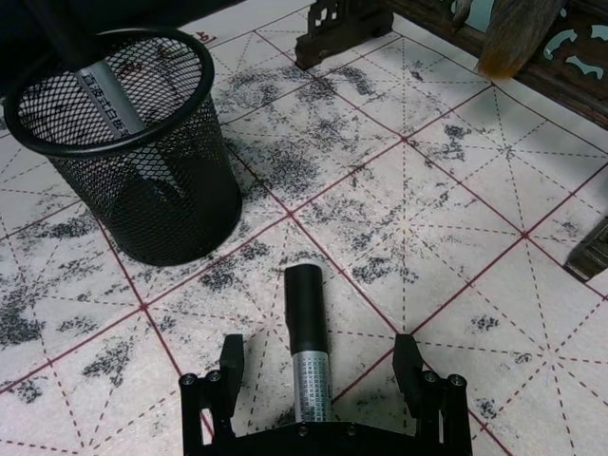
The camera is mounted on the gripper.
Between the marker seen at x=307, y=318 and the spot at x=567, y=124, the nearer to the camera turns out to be the marker seen at x=307, y=318.
